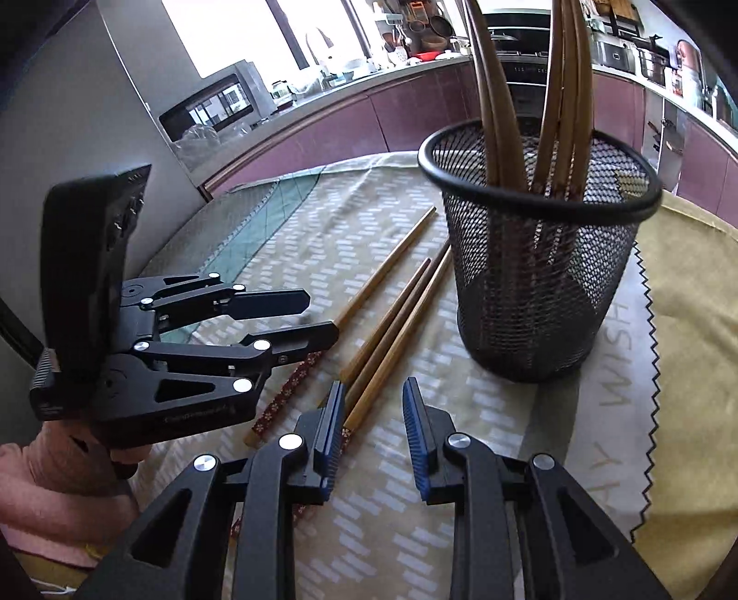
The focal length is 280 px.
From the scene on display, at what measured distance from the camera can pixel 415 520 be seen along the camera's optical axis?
0.321 ft

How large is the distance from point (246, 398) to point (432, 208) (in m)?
0.199

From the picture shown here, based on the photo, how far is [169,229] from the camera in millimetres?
430

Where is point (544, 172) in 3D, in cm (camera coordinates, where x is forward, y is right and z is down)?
(8.9, 7.1, -6.0)

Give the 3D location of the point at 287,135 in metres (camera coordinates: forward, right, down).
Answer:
(0.644, -0.234, -0.513)

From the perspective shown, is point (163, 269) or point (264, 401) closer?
point (264, 401)

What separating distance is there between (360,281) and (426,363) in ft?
0.265

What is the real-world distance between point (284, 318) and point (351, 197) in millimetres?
148

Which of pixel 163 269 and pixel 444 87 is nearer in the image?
pixel 163 269

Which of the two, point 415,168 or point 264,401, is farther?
point 415,168

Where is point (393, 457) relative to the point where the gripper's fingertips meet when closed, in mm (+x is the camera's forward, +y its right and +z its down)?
(-10, 9, 27)

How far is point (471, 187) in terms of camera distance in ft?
0.204

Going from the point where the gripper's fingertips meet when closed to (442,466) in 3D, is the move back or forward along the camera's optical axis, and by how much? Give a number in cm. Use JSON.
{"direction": "back", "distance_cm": 5.8}

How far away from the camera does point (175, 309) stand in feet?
0.451

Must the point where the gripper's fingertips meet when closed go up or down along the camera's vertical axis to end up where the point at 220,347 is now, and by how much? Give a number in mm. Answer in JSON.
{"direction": "up", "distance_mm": 24}

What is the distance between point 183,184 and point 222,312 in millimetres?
470

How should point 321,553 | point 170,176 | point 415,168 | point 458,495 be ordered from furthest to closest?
1. point 170,176
2. point 415,168
3. point 321,553
4. point 458,495

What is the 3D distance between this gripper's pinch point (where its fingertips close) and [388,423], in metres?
0.016

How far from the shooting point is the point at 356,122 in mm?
825

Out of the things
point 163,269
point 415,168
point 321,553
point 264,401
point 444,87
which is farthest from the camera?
point 444,87

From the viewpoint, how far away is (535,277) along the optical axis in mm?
72

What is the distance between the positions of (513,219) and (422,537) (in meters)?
0.121

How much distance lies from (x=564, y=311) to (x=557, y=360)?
35 millimetres

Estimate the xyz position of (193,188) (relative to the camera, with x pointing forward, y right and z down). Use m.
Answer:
(0.449, -0.361, -0.266)

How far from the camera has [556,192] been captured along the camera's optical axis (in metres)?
0.088

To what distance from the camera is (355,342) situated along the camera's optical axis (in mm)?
166

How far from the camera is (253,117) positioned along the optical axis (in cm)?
66.5
